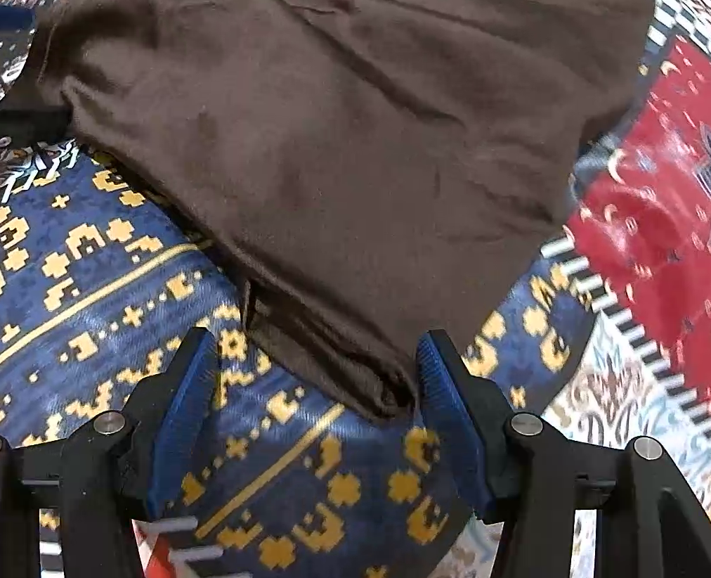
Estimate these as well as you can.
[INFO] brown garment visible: yes
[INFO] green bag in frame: no
